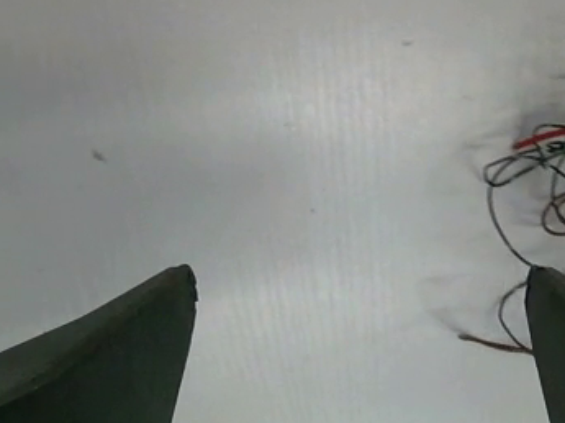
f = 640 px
The distance between the lens and the spot at pixel (58,377) is 8.8 centimetres.
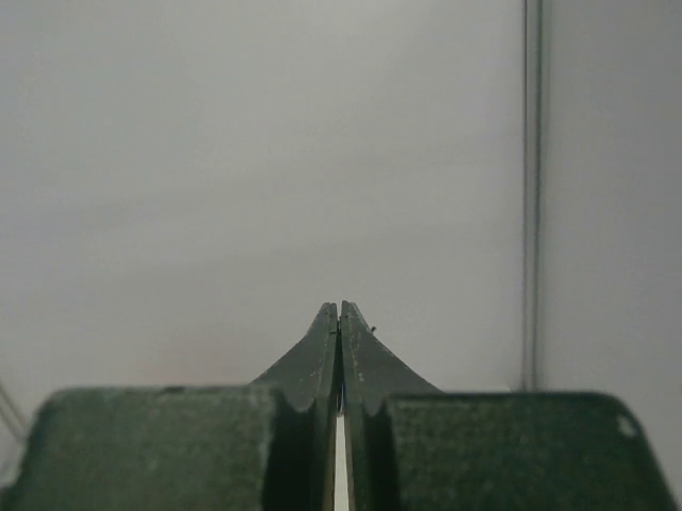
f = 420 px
The distance between the lens and the spot at pixel (22,81) is 68.9 centimetres.
